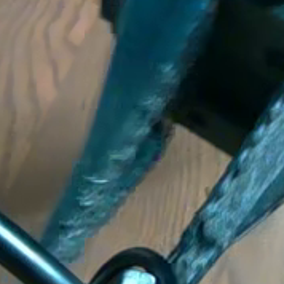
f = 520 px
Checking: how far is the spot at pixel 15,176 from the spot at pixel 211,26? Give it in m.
0.327 m
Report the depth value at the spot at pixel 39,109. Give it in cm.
50.0 cm
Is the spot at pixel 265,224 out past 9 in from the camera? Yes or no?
Yes
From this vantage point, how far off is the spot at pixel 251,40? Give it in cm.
13.4 cm
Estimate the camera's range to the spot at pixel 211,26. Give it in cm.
13.3 cm
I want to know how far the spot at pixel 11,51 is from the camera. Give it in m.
0.562 m
